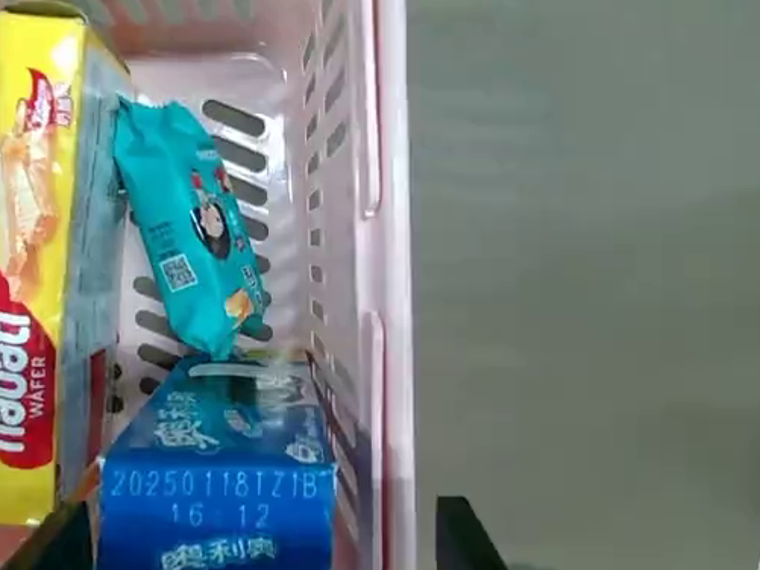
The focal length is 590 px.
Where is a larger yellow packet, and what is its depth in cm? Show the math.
Location: (53, 206)
Edge pixels: (34, 522), (65, 3)
Apparent size = sqrt((65 - 34)**2 + (522 - 3)**2) = 520 px
Real size ~ 20.0 cm
Distance from the camera = focal length * real size / apparent size = 590 * 20.0 / 520 = 22.7 cm
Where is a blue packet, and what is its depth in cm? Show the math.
Location: (219, 487)
Edge pixels: (100, 504), (332, 508)
Apparent size = sqrt((332 - 100)**2 + (508 - 504)**2) = 232 px
Real size ~ 5.7 cm
Distance from the camera = focal length * real size / apparent size = 590 * 5.7 / 232 = 14.5 cm
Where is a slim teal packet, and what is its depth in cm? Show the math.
Location: (188, 222)
Edge pixels: (152, 107), (231, 350)
Apparent size = sqrt((231 - 152)**2 + (350 - 107)**2) = 256 px
Real size ~ 11.9 cm
Distance from the camera = focal length * real size / apparent size = 590 * 11.9 / 256 = 27.4 cm
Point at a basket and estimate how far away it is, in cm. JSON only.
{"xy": [270, 29], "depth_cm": 28.5}
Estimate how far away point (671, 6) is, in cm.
31.4
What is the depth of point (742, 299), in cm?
33.0
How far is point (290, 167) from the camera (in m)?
0.309
